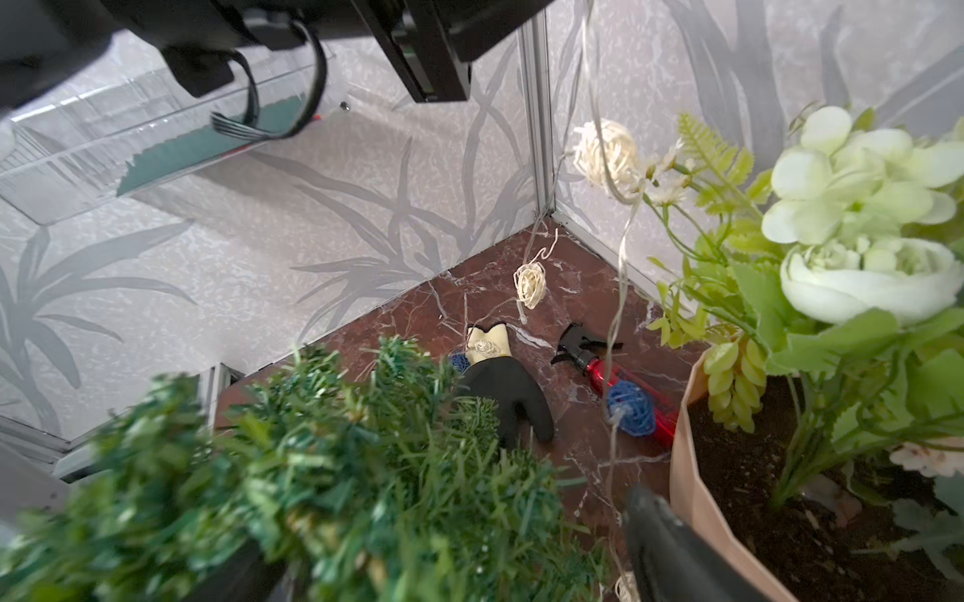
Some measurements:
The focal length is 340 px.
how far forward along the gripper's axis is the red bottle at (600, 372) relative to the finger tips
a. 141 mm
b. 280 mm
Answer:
b
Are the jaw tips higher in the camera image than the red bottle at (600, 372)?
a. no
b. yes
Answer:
a
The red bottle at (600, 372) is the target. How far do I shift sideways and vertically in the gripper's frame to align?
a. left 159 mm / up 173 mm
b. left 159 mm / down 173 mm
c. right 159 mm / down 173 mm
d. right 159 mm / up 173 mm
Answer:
c
